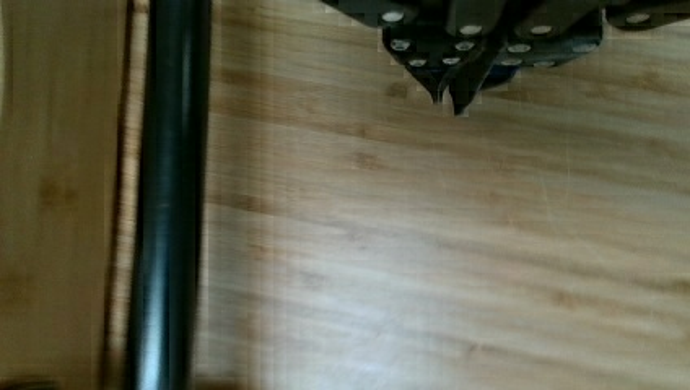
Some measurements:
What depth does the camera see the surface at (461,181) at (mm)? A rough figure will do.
230
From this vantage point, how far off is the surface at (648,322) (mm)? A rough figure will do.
218
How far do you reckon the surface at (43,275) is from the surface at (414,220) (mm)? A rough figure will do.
148
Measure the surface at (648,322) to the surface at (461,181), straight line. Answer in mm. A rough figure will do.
100
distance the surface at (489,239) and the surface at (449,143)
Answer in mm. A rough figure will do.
47
